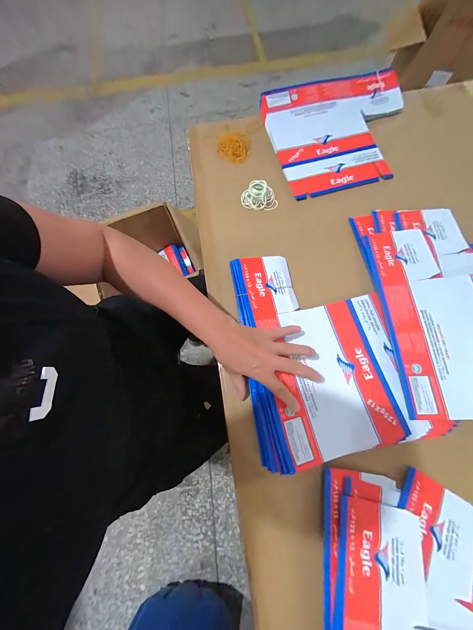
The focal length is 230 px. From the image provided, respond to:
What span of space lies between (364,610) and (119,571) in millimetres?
1101

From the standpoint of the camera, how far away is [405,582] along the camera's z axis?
0.285 metres

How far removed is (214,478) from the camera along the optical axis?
3.178 feet

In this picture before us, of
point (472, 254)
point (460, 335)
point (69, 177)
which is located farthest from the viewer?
point (69, 177)

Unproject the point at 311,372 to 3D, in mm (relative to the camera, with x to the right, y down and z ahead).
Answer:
(112, 85, 336)

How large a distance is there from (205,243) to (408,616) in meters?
0.756

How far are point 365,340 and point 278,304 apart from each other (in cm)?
17.0

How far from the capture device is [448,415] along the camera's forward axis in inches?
13.71

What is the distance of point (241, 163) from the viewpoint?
54.2cm

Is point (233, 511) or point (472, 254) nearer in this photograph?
point (472, 254)

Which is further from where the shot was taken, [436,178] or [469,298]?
[436,178]

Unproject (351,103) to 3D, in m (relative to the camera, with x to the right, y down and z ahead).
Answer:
(0.289, -0.530, 0.564)

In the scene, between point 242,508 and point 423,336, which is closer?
point 242,508

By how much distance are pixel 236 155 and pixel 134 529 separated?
4.608 feet

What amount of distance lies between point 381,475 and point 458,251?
0.427m

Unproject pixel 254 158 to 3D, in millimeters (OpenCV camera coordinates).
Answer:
(44, -379, 545)

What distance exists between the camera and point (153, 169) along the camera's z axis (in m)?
1.734

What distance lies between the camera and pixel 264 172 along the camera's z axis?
0.519 meters

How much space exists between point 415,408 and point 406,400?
0.60 inches

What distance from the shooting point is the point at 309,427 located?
0.338 m

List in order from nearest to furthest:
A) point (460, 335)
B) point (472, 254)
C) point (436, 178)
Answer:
point (460, 335)
point (472, 254)
point (436, 178)

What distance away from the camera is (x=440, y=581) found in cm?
29.0

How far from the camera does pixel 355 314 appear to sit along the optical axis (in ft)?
1.367
